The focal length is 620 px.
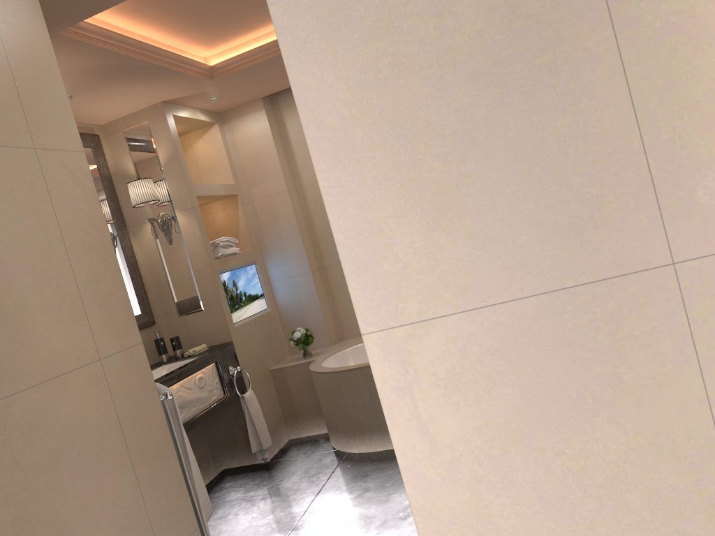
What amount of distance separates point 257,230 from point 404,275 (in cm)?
402

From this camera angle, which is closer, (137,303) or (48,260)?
(48,260)

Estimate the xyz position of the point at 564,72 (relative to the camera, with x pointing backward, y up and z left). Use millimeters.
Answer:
(-801, 253, -268)

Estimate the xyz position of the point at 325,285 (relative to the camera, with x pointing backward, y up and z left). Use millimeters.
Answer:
(-4874, -140, 256)

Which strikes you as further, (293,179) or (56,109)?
(293,179)

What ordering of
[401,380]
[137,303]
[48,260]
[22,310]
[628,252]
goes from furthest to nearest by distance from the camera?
[137,303]
[48,260]
[22,310]
[401,380]
[628,252]

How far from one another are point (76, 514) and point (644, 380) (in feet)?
4.69

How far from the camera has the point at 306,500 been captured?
336 cm

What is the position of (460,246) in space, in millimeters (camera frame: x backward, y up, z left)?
(-869, 31, -144)

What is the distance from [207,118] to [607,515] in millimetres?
4250

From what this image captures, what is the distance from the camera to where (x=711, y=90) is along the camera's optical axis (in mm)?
757

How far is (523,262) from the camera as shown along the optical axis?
0.85 m

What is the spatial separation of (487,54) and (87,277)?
4.73 feet

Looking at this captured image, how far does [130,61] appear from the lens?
3.22m

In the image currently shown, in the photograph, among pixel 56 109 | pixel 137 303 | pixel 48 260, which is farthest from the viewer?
pixel 137 303

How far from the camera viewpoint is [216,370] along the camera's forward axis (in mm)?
3820

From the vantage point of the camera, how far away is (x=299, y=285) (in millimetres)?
4770

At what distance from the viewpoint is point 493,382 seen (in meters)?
0.88

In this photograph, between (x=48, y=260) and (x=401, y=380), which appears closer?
(x=401, y=380)

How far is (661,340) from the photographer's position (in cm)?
81

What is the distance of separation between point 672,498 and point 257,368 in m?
3.71

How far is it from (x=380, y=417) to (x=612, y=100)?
125 inches

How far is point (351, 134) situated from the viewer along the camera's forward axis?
891mm
